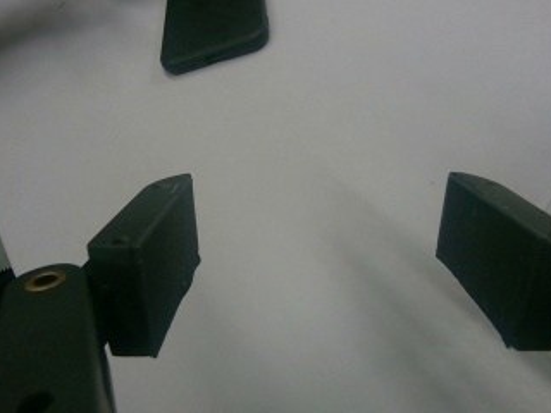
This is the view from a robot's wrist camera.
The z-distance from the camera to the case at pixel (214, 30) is 25.7 cm.
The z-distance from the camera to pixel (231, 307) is 16.9 cm.
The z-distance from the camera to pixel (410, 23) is 22.1 cm.
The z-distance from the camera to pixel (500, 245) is 8.0 cm.
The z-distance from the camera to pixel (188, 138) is 22.8 cm.
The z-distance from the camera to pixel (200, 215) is 19.8 cm.
